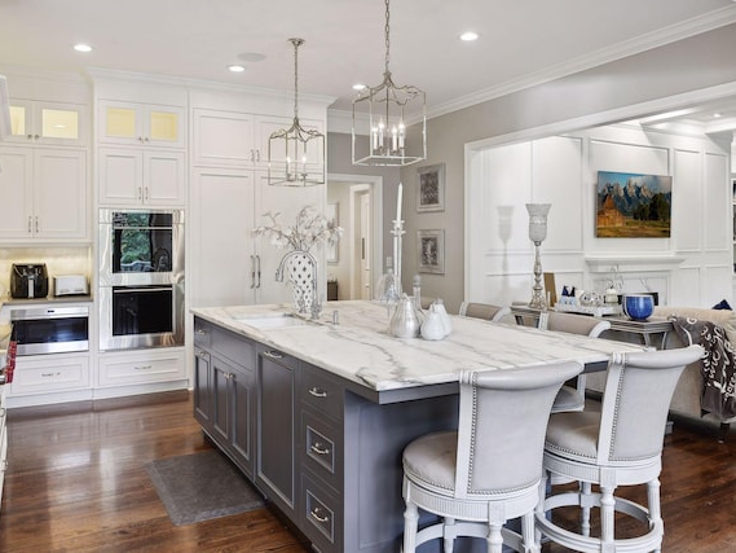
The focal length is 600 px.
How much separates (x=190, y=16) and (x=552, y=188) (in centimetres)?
432

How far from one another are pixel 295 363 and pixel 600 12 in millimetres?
3074

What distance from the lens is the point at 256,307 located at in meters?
4.13

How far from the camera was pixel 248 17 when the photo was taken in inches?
156

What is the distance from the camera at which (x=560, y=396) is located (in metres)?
2.80

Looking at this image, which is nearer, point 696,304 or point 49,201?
point 49,201

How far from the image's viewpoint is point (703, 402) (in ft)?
13.1

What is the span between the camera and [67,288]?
517 centimetres

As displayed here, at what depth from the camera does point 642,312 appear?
4.25 metres

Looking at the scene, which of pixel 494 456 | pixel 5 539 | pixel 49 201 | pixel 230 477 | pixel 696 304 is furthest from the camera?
pixel 696 304

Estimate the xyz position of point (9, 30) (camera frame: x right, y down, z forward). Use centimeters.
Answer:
(-250, -172, 414)

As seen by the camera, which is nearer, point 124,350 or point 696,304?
point 124,350

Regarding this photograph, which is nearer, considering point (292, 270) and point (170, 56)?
point (292, 270)

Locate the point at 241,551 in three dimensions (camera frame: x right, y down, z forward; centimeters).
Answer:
(-54, 117, 254)

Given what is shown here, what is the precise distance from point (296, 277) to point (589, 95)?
284 centimetres

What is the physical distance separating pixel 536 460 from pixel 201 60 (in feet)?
13.7

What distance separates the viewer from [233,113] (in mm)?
5636

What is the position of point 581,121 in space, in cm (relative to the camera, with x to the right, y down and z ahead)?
(172, -125, 483)

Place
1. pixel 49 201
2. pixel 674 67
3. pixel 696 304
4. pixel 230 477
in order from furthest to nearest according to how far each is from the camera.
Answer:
pixel 696 304 > pixel 49 201 > pixel 674 67 > pixel 230 477

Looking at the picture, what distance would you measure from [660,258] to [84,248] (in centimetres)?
649

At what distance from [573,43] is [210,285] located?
367 centimetres

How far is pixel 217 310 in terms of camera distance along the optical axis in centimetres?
397

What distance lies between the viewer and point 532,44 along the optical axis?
449 cm
